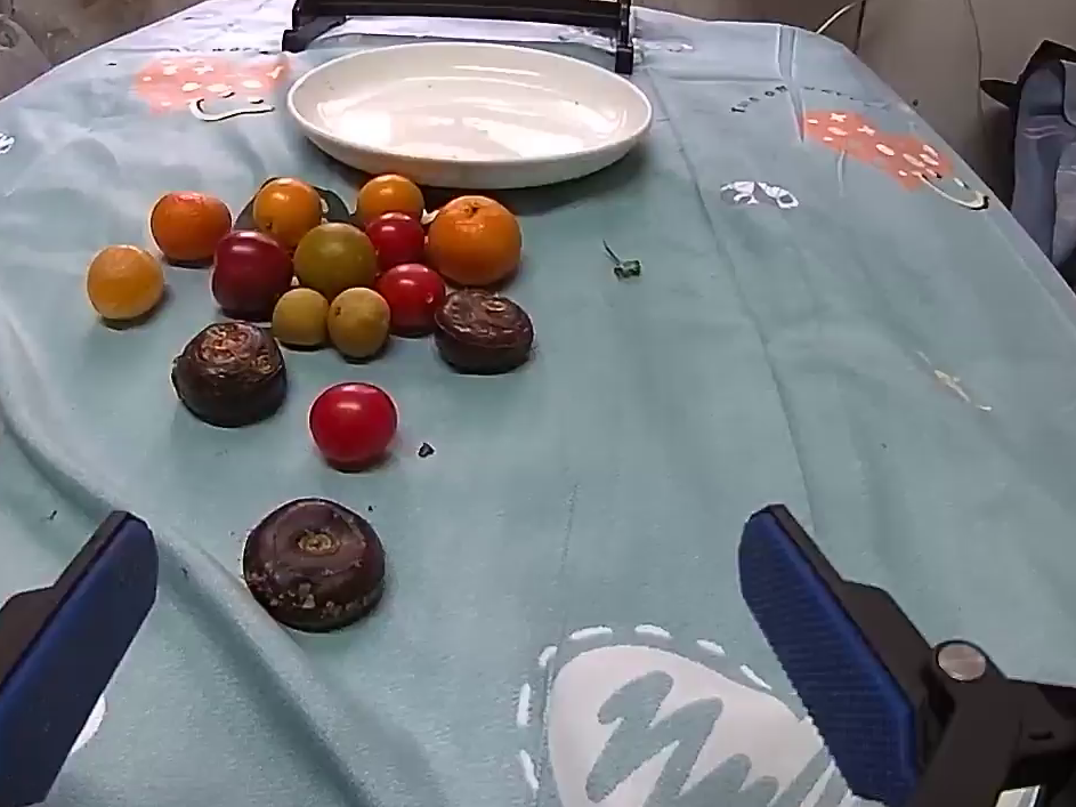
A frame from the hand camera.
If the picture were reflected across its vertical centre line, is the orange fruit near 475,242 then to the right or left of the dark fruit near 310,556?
Left.
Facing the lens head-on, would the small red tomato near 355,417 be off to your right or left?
Right.
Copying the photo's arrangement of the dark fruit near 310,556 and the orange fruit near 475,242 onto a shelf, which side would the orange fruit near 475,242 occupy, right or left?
Right.
